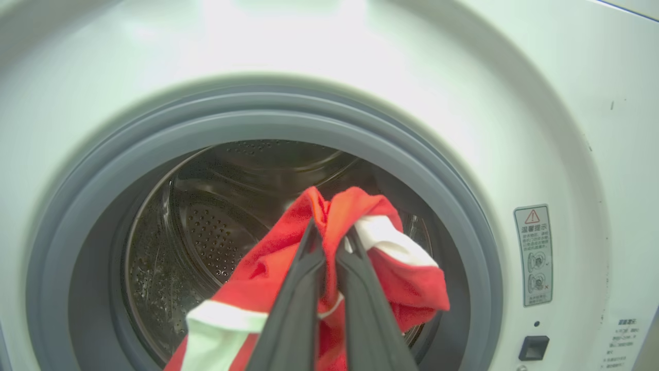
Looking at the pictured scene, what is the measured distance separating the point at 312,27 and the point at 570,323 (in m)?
0.287

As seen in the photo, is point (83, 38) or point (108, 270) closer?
point (83, 38)

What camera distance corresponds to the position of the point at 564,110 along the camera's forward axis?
0.470 feet

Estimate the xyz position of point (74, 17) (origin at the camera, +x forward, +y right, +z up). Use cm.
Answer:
(12.5, -13.5, 8.9)

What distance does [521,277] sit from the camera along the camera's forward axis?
0.597ft

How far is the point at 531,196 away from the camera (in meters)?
0.168

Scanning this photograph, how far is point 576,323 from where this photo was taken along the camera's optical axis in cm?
18.6

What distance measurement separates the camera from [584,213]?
0.164m

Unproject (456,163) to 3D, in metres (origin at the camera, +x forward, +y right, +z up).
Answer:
(0.160, 0.083, 0.012)

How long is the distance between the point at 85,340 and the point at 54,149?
0.456 feet

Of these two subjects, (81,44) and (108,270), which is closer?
(81,44)

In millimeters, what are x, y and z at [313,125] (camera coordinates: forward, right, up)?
(144, -8, 32)

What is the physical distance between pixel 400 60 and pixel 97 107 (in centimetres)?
17.7

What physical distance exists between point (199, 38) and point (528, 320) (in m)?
0.299

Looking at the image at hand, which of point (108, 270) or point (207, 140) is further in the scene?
point (108, 270)

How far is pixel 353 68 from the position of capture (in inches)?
5.62

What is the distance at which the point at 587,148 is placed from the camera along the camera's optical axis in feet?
0.486

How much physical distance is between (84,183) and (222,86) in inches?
4.19

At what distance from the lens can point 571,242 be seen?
0.175m

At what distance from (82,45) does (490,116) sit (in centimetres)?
24.1

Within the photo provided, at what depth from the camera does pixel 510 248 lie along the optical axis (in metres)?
0.177
